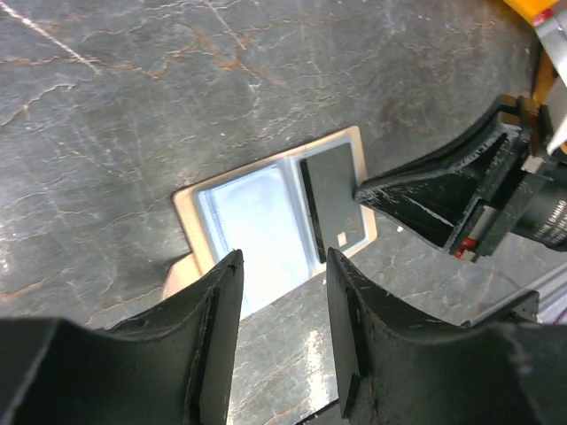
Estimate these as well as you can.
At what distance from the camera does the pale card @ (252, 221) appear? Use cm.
around 24.2 centimetres
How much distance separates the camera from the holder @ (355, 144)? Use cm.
around 28.9 centimetres
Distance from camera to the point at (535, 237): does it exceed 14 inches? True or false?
false
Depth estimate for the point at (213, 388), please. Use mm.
around 86 millimetres
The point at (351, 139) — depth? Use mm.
around 285 millimetres
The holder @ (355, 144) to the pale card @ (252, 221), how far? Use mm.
around 113 millimetres
